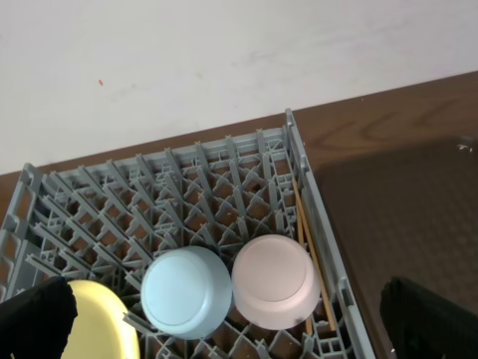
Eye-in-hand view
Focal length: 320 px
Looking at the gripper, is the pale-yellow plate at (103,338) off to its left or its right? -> Going by the photo, left.
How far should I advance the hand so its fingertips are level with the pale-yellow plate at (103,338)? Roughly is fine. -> Approximately 0.20 m.
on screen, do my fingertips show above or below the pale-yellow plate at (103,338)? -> The fingertips appear above the pale-yellow plate at (103,338) in the photo.
